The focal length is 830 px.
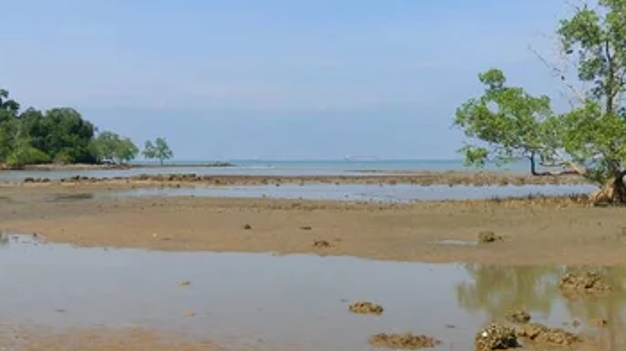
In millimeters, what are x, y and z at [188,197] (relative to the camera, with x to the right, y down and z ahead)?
(-6490, 1166, 43129)

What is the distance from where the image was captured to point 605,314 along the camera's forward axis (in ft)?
39.4

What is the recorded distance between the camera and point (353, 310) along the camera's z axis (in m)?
12.4

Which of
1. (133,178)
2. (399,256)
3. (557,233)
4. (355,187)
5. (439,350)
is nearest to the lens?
(439,350)

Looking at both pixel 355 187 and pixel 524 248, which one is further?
pixel 355 187

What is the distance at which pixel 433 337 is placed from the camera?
10.7 m

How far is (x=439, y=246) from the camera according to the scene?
67.8 ft

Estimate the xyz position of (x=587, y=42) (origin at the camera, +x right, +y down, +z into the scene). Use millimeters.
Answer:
(11151, -5425, 34031)

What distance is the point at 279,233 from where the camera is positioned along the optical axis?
78.3ft

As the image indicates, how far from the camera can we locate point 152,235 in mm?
23600

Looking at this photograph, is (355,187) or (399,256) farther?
(355,187)

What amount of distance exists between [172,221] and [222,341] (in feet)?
58.3

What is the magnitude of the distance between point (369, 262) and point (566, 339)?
8.11 meters

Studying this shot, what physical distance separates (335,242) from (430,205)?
14163 mm

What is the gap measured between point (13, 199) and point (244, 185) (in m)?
24.4

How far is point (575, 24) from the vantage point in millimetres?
33895

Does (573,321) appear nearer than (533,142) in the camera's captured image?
Yes

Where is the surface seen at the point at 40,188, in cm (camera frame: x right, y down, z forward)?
(-1832, 91, 5517)

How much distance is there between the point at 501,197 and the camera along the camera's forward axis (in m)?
39.8

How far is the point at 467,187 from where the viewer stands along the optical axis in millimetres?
57609

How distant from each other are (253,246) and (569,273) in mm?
8414

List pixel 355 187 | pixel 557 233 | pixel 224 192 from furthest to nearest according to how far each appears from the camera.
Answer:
pixel 355 187
pixel 224 192
pixel 557 233

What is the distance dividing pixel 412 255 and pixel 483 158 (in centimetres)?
1649
